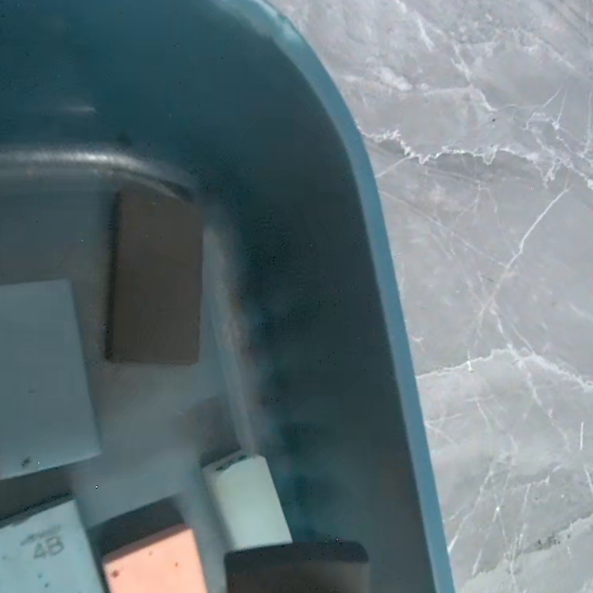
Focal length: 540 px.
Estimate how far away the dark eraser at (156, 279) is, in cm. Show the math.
Actual size: about 4.5 cm
Edges: (152, 363), (162, 194)
Apparent size = sqrt((162 - 152)^2 + (363 - 194)^2) = 169 px
Distance = focal length * actual size / apparent size = 540 * 4.5 / 169 = 14.4 cm
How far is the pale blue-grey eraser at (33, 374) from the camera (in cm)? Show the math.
Actual size: about 4.4 cm
Edges: (16, 285), (51, 467)
Apparent size = sqrt((51 - 16)^2 + (467 - 285)^2) = 185 px
Distance = focal length * actual size / apparent size = 540 * 4.4 / 185 = 12.8 cm
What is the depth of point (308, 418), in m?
0.154
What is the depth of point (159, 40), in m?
0.115
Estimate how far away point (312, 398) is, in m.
0.151
